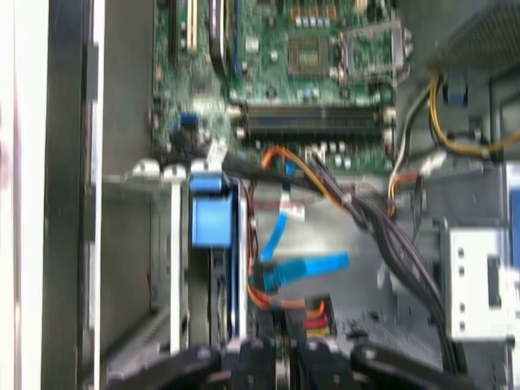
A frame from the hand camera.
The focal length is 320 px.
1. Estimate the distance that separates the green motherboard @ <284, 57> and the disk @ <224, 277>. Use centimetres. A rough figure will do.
24
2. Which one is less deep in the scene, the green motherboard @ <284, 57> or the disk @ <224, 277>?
disk
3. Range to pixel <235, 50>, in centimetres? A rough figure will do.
31
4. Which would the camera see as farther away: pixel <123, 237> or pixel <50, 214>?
pixel <123, 237>
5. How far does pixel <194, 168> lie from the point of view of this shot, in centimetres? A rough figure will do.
18
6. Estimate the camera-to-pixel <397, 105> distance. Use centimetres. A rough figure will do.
34
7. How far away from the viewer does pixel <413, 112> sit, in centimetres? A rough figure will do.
32
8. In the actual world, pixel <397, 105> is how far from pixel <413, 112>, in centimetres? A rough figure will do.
2
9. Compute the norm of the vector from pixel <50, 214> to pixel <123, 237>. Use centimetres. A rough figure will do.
9
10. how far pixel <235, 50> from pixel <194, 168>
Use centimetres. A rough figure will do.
18
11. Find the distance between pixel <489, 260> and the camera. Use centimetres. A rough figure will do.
18
